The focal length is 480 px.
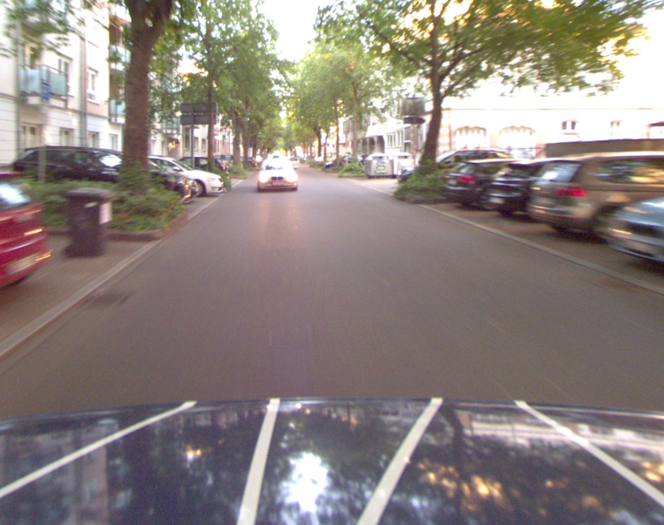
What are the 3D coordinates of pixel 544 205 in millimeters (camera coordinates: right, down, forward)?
(3944, -1130, 9556)

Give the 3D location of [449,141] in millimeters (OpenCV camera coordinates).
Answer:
(7835, -8227, 32598)

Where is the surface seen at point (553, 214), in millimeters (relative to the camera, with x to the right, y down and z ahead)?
(3961, -938, 9260)

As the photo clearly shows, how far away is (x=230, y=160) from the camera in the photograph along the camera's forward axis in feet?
119

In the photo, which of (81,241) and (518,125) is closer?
(81,241)

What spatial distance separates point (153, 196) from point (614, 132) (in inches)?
1384

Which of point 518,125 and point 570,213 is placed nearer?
point 570,213

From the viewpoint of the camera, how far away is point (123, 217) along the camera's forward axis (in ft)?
29.4

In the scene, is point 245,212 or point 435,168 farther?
point 435,168

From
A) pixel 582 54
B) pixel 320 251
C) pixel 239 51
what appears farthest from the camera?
pixel 239 51

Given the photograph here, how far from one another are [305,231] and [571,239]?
210 inches

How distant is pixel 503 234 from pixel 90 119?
18.7m

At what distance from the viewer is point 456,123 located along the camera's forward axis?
32.4 m

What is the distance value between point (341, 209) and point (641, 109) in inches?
1153

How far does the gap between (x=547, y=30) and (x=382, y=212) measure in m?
6.39

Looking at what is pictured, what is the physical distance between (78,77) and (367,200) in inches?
538

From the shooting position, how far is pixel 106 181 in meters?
11.7

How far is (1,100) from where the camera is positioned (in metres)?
13.4

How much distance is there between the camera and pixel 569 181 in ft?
29.2

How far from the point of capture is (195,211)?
1393 centimetres

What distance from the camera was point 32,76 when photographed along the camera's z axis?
1428cm

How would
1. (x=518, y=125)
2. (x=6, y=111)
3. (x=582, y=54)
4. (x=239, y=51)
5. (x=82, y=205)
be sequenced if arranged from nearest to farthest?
1. (x=82, y=205)
2. (x=582, y=54)
3. (x=6, y=111)
4. (x=239, y=51)
5. (x=518, y=125)

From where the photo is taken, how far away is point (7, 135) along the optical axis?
14.0 meters
